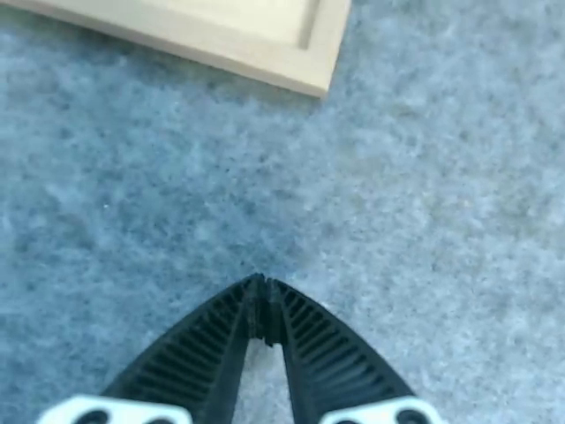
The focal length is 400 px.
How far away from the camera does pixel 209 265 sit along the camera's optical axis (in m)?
0.124

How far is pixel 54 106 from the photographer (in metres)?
0.120

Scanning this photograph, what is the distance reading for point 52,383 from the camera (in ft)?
0.390

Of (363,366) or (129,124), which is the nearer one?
(363,366)

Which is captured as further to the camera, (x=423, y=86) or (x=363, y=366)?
(x=423, y=86)

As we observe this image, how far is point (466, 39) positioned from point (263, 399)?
13.5 cm

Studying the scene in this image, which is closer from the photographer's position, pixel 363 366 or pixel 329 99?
pixel 363 366

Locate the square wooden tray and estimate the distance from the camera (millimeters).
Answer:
[317,61], 122 millimeters

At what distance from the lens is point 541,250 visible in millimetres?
138

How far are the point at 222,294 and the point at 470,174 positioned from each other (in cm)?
9.0

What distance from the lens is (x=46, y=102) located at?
0.119 meters

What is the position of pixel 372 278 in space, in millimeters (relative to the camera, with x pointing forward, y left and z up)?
(131, -26, -22)

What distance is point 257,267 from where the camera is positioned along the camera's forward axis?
0.126m

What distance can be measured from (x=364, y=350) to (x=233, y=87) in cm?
8.7

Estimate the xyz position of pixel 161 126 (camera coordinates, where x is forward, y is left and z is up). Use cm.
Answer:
(12.3, 4.0, 2.6)

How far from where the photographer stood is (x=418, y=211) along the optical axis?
0.434 feet

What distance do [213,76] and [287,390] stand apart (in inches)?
3.98

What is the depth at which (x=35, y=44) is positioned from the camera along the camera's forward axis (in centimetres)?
12.0
